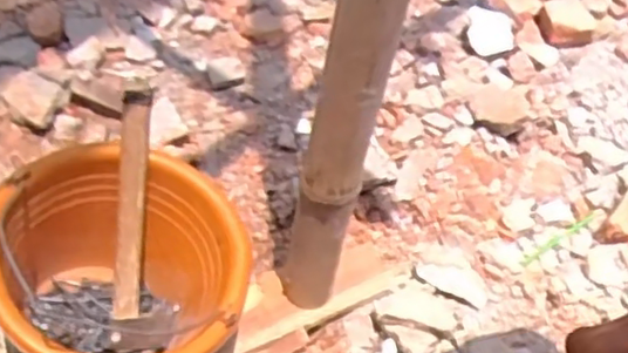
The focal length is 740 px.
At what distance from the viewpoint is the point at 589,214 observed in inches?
41.02

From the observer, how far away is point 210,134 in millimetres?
1070

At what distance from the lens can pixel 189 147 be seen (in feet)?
3.443

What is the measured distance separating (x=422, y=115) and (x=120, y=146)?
522 mm

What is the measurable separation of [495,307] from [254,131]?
1.348ft

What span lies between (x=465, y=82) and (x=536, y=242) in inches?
12.33

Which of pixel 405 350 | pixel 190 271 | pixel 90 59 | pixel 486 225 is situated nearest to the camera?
pixel 190 271

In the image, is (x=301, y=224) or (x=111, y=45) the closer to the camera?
(x=301, y=224)

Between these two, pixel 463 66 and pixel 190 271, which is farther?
pixel 463 66

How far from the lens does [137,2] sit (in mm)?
1246

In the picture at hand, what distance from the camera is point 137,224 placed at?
76.1 cm

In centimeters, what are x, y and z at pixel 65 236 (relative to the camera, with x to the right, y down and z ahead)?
(-26.7, 6.4, 78.4)

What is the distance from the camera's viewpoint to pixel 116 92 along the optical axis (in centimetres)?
109.0

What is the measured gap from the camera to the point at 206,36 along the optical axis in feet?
3.949

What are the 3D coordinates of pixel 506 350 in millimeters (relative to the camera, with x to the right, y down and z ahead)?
(222, 200, 868)

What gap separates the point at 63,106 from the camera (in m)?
1.057

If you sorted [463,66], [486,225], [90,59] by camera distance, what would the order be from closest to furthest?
[486,225], [90,59], [463,66]

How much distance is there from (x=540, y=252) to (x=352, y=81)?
1.509 ft

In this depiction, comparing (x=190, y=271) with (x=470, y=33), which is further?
(x=470, y=33)

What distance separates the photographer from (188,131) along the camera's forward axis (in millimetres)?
1051

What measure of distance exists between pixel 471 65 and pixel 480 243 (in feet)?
1.232

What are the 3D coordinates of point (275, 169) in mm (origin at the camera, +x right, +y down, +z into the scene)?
(-54, -10, 1039)

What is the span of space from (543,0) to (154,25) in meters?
0.711
